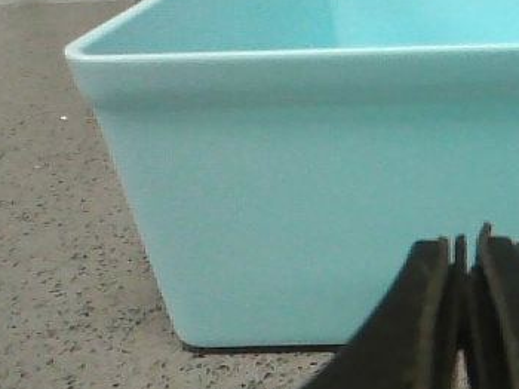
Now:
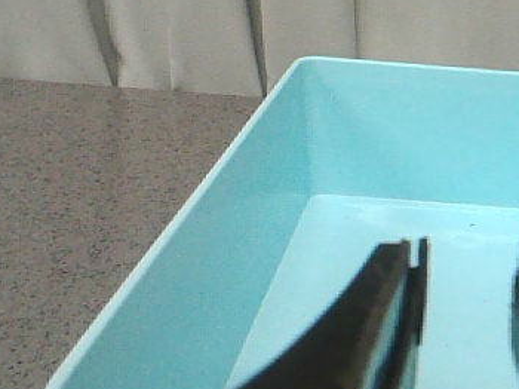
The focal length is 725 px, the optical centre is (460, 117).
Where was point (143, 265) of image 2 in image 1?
[153, 1]
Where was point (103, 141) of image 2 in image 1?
hidden
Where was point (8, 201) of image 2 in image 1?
[38, 84]
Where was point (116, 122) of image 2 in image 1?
hidden
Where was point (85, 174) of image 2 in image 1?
hidden
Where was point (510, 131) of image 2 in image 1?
out of view
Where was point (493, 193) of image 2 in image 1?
out of view
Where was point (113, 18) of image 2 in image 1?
out of view
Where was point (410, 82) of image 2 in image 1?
out of view
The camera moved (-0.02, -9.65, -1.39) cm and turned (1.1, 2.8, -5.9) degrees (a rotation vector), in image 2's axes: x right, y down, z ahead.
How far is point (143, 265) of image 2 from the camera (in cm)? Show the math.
In image 1: (153, 1)
Lens distortion: small
With the camera's turn undone = (153, 1) rotated by (-1.1, -2.8, 5.9) degrees = (125, -20)
Disparity in y = -20 - 265 = -285 px
Pixels from centre = -20 - 117 = -137 px
Depth = (focal length * move down - pixels from centre * move ahead) / disparity = (725 * (-9.65) - (-137) * (-1.39)) / (-285) = (-6996.25 - 190.43) / (-285) = -7186.68 / (-285) = 25.2 cm
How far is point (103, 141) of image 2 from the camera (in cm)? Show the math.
In image 1: hidden, so can't triangulate
Depth by eye: about 57.2 cm
